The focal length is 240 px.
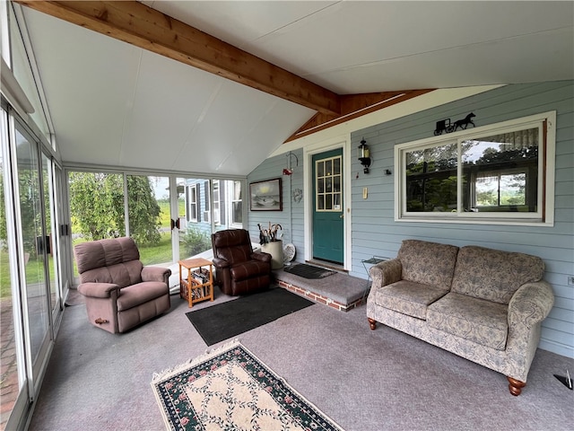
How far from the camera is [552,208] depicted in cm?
227

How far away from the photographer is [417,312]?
2281 mm

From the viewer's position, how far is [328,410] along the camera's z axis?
1651 mm

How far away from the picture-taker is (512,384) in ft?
5.83

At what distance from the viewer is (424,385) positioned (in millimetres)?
1875

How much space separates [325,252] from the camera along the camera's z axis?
4.62m

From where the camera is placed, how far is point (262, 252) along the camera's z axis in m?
4.37

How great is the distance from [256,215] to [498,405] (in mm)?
5039

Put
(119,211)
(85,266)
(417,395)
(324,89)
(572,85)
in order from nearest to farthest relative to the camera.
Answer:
1. (417,395)
2. (572,85)
3. (85,266)
4. (324,89)
5. (119,211)

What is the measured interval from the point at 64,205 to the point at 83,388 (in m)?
3.31

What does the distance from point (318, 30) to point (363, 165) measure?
2.22 m

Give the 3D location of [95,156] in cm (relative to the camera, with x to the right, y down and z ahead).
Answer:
(-309, -95, 391)

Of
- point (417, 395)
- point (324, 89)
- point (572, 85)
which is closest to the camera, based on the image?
point (417, 395)

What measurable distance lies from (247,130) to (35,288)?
3.41m

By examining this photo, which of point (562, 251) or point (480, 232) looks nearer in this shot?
point (562, 251)

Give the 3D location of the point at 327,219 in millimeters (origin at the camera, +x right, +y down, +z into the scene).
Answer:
(766, 76, 4539)

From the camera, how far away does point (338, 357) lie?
2.21 meters

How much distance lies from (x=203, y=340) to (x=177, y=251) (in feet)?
9.11

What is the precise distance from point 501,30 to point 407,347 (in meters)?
2.60

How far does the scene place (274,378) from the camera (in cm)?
194

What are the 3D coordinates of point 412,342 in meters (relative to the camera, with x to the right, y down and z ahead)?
(1.26, 1.28, 2.43)

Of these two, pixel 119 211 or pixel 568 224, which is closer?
pixel 568 224

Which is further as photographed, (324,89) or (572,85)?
(324,89)
